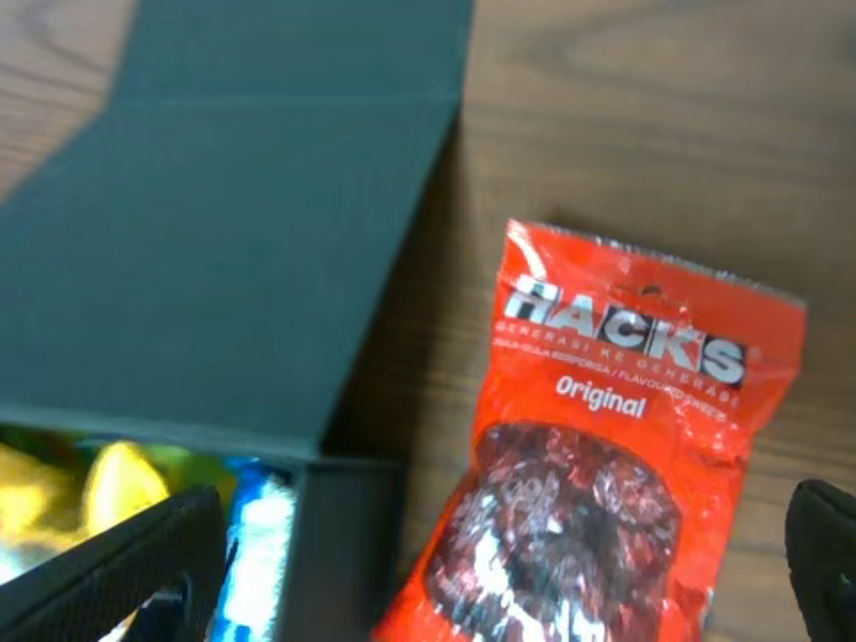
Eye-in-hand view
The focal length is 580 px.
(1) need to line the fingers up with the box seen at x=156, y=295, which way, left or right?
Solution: left
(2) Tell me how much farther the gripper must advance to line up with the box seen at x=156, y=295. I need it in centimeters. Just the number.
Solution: 12.0
